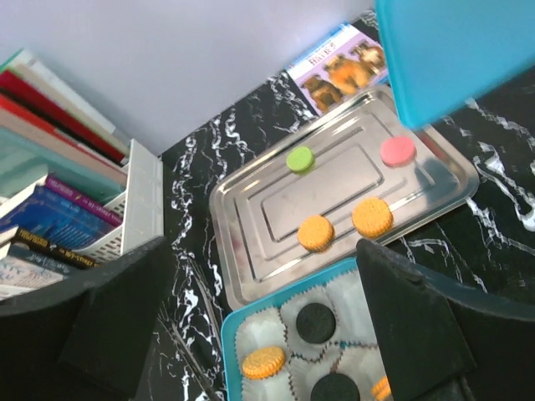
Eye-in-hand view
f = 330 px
- How broad is the orange cookie seen at [372, 217]?
- About 4.6 centimetres
- the black cookie seen at [316, 322], width
- About 4.5 centimetres
- Between the blue lid and the orange cookie seen at [372, 217], which is at greater depth?
- The orange cookie
- Can you tell how far the black cookie seen at [316, 322] is from the camera?
- About 36.3 centimetres
- What's the camera depth reading for the steel tray?
- About 52.3 centimetres
